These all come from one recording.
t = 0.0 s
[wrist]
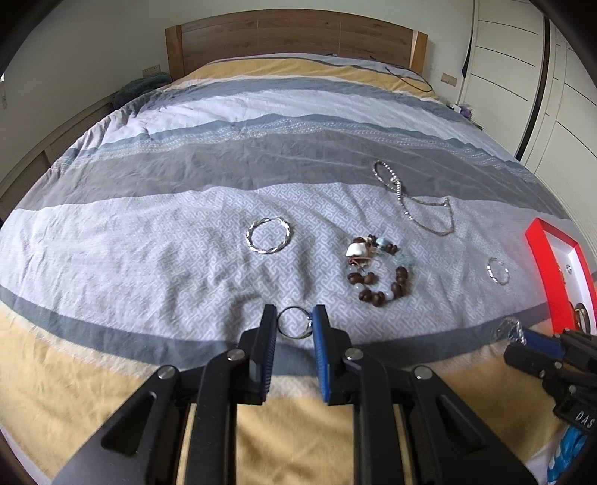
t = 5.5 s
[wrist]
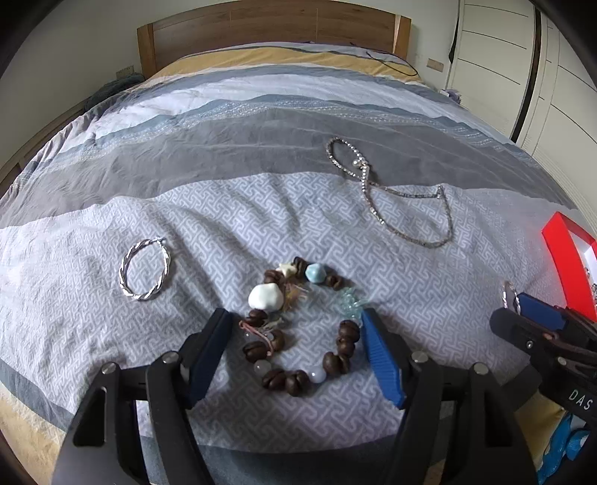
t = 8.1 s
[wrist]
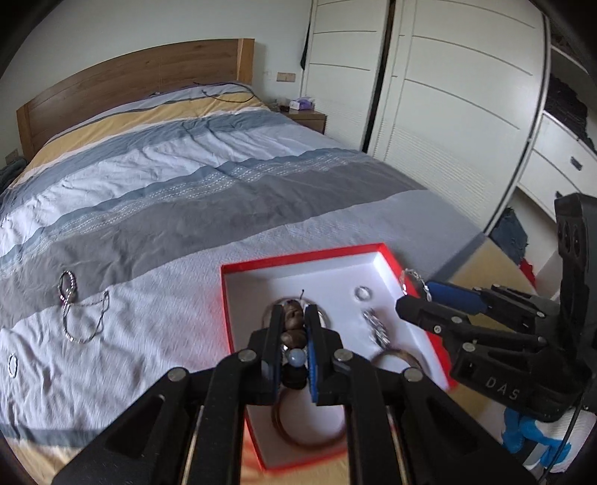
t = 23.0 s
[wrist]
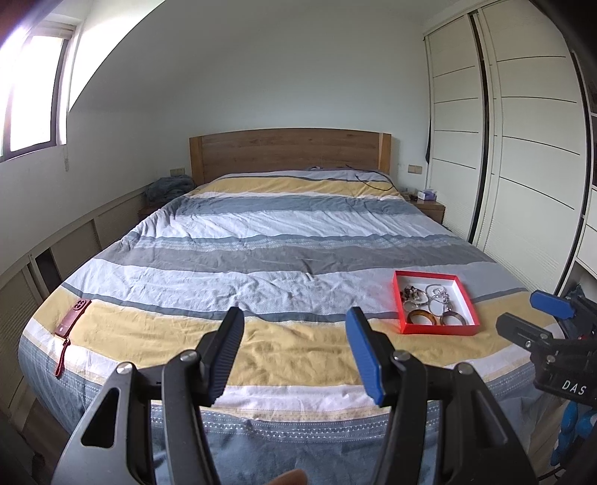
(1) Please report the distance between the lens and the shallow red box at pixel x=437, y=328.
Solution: About 40.5 centimetres
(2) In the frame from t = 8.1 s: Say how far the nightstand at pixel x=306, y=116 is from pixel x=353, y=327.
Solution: About 160.7 centimetres
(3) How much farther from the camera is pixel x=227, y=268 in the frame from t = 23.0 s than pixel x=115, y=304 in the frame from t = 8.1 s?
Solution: 46.0 centimetres
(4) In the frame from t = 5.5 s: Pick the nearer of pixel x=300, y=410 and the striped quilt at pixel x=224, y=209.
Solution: Pixel x=300, y=410
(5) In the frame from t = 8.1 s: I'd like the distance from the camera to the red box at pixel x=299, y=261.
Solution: About 26.4 centimetres
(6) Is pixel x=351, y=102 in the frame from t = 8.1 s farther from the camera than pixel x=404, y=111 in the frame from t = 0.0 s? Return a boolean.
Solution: True
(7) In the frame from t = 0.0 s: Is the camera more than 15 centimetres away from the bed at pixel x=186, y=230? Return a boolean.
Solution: True
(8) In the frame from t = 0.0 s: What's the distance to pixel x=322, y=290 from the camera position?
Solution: About 16.9 centimetres
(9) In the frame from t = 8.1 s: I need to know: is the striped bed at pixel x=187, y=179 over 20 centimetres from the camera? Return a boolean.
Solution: True
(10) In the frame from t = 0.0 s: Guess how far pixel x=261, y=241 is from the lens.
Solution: About 19.7 centimetres
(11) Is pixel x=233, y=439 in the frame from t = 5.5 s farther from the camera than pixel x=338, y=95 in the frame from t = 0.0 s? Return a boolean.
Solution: False
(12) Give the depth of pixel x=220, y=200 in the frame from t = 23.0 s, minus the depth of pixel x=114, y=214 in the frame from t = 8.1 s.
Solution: 110.2 centimetres
